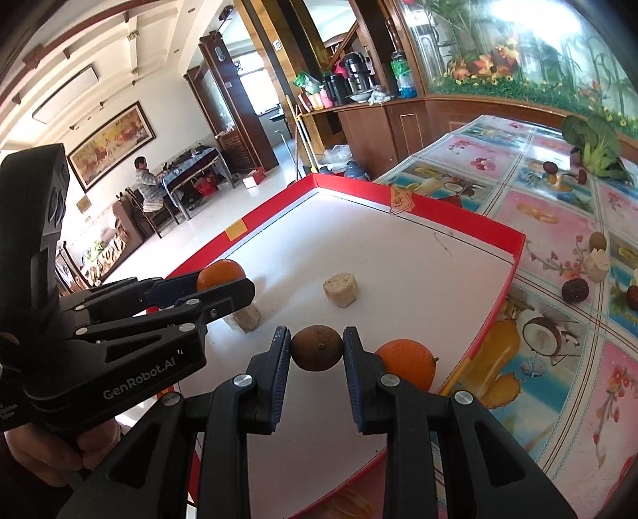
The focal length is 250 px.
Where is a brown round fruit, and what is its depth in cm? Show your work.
Position in the image: (315, 346)
Edge pixels: (314, 325), (319, 371)
Span in pixels = sqrt((319 - 314)**2 + (371 - 325)**2) = 46 px
True span ~ 2.2 cm
Distance = focal length * true span / span in pixels = 250 * 2.2 / 46 = 12.0 cm
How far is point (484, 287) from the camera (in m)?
0.14
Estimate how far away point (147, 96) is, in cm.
288.3
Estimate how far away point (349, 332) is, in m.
0.11
